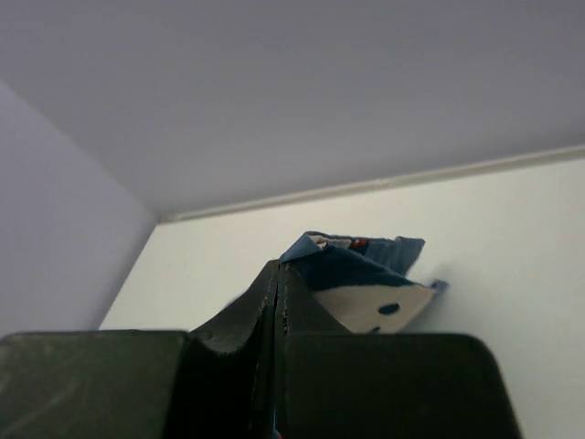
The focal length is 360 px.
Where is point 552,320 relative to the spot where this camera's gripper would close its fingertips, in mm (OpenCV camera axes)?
(298, 92, 255)

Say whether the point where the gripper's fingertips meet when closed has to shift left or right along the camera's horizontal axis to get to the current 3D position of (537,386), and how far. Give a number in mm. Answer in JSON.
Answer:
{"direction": "right", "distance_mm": 259}

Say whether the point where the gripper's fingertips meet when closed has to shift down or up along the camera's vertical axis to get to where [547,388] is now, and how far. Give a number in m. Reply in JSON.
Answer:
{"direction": "down", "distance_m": 0.152}

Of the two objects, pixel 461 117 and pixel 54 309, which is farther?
pixel 54 309

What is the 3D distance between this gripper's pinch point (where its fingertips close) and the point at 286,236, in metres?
0.547

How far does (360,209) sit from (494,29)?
327 mm

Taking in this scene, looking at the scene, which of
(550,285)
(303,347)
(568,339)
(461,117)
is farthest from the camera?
(461,117)

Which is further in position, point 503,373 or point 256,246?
point 256,246

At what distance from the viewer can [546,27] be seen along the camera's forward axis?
1.411 ft

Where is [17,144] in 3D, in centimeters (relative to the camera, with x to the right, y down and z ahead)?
(-55.6, -15.7, 71.8)

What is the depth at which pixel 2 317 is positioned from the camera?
66.4 cm

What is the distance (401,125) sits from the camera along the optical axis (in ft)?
1.919

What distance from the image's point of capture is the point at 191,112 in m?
0.666

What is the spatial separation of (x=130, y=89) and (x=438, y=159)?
22.20 inches

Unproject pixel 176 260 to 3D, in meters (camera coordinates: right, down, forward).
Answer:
(-0.265, 0.086, 0.813)

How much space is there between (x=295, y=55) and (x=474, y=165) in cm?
34.2

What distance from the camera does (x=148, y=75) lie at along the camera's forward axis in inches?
24.42

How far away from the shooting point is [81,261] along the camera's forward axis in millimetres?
803

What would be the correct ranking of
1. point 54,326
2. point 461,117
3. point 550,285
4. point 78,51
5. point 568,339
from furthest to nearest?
point 54,326 > point 78,51 > point 461,117 > point 550,285 > point 568,339

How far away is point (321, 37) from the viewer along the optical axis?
50.1 centimetres

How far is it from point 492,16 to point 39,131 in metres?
0.845

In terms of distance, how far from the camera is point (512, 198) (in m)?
0.526

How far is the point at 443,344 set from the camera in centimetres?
3.3

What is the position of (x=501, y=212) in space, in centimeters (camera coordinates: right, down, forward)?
(30.0, -1.4, 52.0)

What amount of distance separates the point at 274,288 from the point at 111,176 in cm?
90.3

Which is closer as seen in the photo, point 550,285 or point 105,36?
point 550,285

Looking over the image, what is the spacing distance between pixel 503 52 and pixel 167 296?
0.708 metres
